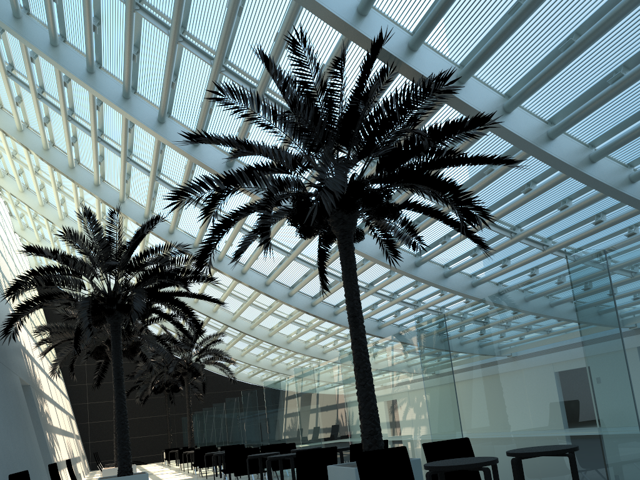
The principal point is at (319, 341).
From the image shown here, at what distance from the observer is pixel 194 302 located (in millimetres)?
25218

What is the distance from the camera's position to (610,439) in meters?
5.00

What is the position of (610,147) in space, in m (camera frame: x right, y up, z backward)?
(4.98, 3.31, -9.32)

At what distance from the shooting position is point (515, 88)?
918 cm

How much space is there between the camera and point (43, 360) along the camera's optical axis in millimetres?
22309

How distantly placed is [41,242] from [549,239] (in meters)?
26.0

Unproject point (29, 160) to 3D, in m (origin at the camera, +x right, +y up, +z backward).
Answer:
(-10.62, 6.59, -19.90)

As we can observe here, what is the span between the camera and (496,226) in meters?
12.8

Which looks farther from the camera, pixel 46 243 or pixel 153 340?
pixel 46 243

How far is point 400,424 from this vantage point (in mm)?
9385

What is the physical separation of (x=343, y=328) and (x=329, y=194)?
16.0m

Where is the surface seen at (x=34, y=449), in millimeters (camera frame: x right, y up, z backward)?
(-6324, -2395, -12052)

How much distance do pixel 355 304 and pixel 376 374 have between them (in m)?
2.39

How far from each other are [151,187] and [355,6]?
1008cm

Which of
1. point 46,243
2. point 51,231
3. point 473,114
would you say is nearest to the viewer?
point 473,114

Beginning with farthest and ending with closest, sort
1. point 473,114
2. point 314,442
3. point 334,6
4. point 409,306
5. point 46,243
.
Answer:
point 46,243, point 409,306, point 314,442, point 473,114, point 334,6

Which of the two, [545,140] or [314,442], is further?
[314,442]

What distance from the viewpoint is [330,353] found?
2719cm

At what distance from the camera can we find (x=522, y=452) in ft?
17.3

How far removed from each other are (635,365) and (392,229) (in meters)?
5.49

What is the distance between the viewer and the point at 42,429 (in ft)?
48.8

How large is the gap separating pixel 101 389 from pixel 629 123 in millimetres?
32848

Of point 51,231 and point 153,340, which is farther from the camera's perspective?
point 51,231
